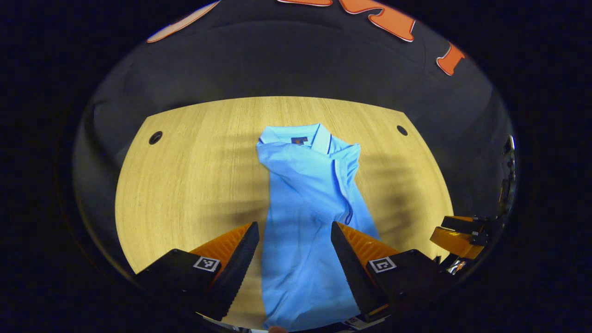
Measured from the camera, is the spot at pixel [292, 83] farther than the spot at pixel [265, 244]?

yes

Looking at this photo, what's the depth of the spot at pixel [270, 226]? No need to be exact. Say it as you would aloud.

twenty-five centimetres

From this vantage point, how far off is the spot at pixel [261, 131]? No need to be exact. Say it as you would aloud.

thirty-seven centimetres

Checking: how far is the spot at pixel [250, 194] from my camera right now? No need to be exact. Say it as you would aloud.

twenty-eight centimetres

Is the spot at pixel [307, 161] less than 60 centimetres out from the lens?

yes

Depth to the spot at pixel [192, 189], please. No need to be exact. Say it as you would aloud.

twenty-six centimetres

How distant is the spot at pixel [292, 83] from the spot at pixel [250, 194]? No need to be exact. Say it as you would aloud.

thirty-nine centimetres

